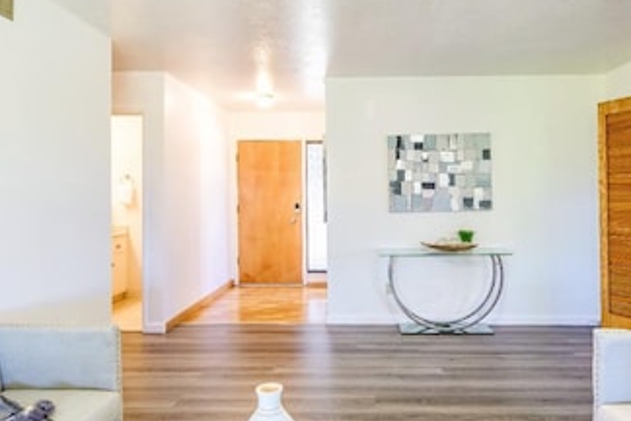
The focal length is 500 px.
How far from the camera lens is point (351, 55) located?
4.02m

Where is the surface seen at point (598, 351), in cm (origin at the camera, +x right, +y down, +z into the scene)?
(115, 57, 201)

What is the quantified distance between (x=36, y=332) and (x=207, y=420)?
109cm

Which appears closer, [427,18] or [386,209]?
[427,18]

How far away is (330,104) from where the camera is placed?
4.87 m

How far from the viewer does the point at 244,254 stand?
720 cm

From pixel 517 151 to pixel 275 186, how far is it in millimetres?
3441

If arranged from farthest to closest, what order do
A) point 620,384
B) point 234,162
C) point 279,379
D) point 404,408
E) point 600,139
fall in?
point 234,162 → point 600,139 → point 279,379 → point 404,408 → point 620,384

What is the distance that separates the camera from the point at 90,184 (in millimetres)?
3381

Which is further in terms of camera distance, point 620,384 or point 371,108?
point 371,108

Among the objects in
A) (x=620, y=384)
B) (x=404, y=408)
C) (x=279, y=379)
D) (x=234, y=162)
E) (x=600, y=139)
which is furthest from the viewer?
(x=234, y=162)

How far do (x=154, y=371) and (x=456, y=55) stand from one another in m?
3.38

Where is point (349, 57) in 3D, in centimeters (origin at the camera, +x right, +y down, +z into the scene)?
(29, -127, 408)

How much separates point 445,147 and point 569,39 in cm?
150

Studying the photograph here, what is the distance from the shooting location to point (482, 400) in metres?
3.10

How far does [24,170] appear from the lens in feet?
9.06

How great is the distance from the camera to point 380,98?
4833 millimetres

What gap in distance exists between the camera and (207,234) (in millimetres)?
6131

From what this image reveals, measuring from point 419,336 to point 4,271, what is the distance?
3.27 m

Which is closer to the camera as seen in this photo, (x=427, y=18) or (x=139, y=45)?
(x=427, y=18)

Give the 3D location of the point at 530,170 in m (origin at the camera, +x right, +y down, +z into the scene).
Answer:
(2.09, -0.39, 4.75)

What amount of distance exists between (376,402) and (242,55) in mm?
2761

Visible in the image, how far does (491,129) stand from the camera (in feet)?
15.6
